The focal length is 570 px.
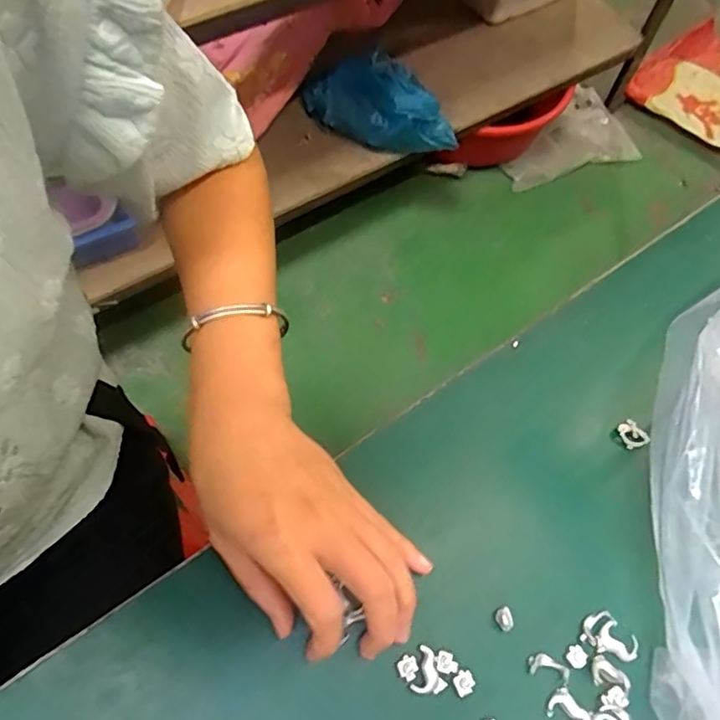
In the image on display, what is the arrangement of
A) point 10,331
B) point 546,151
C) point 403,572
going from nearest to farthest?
1. point 10,331
2. point 403,572
3. point 546,151

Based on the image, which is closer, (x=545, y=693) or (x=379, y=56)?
(x=545, y=693)

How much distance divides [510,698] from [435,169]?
1202 mm

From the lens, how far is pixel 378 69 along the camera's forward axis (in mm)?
1036

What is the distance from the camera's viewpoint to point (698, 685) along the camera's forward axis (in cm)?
24.2

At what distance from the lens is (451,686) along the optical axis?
0.271 metres

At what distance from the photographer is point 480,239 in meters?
1.274

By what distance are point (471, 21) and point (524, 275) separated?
0.594 meters

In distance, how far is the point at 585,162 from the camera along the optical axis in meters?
1.376

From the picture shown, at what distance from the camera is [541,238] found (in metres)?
1.264

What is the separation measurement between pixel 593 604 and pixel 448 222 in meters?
1.109

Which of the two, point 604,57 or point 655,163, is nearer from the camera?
point 604,57

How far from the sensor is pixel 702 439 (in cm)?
24.6

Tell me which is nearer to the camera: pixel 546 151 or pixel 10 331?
pixel 10 331

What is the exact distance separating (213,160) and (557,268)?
38.87 inches

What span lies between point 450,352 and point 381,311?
17.3 centimetres

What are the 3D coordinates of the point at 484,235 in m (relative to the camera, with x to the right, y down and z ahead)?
(0.278, -0.278, 1.280)

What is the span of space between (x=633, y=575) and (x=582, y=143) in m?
1.349

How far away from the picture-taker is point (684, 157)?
55.22 inches

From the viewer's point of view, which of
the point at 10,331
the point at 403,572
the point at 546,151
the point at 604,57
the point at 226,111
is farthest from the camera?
the point at 546,151

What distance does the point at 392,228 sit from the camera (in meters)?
1.295

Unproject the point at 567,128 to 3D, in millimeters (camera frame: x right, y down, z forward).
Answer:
(516, -576, 1422)

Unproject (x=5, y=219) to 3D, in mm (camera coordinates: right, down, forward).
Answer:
(-143, -56, 230)
